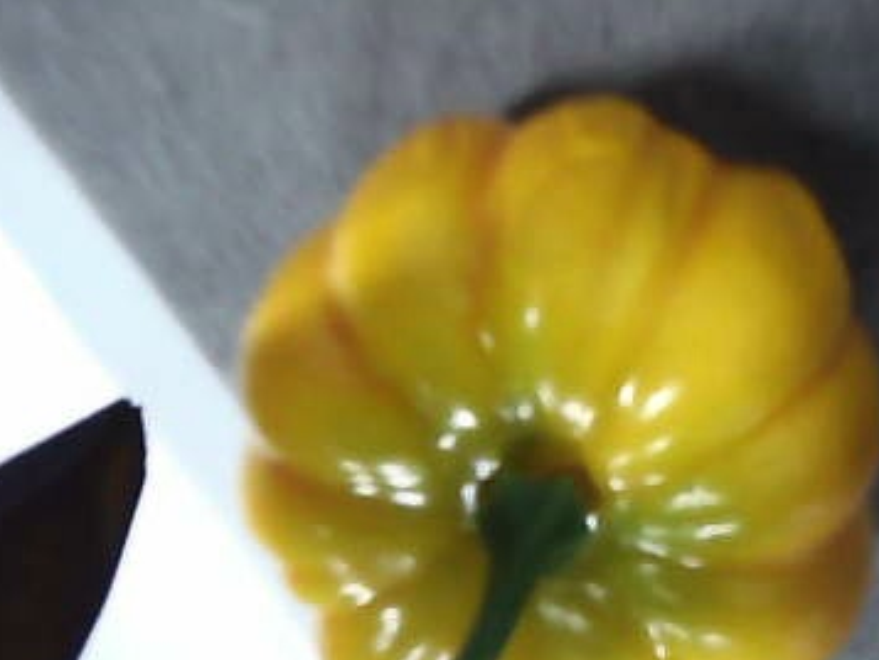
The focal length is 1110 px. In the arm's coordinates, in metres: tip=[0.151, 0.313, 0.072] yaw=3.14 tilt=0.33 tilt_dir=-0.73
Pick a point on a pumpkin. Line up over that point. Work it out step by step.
Pumpkin: at (574, 429)
Where the gripper would land: (562, 433)
Gap right in the image ≈ 0.003 m
Gap up in the image ≈ 0.003 m
Image right, in the arm's axes = (cos(yaw), sin(yaw)) = (cos(3.14), sin(3.14)) = (-1.000, 0.002)
Image up, in the arm's axes = (-sin(yaw), cos(yaw)) = (-0.002, -1.000)
Move = gap right * image right + gap up * image up = 0.003 * (-1.000, 0.002) + 0.003 * (-0.002, -1.000) = (-0.003, -0.003) m
New position = tip + move = (0.151, 0.313) + (-0.003, -0.003) = (0.148, 0.310) m
Distance to move = sqrt((-0.003)^2 + (-0.003)^2) = 0.004 m
Already lined up (within 0.02 m)? 0.004 < 0.02, so yes
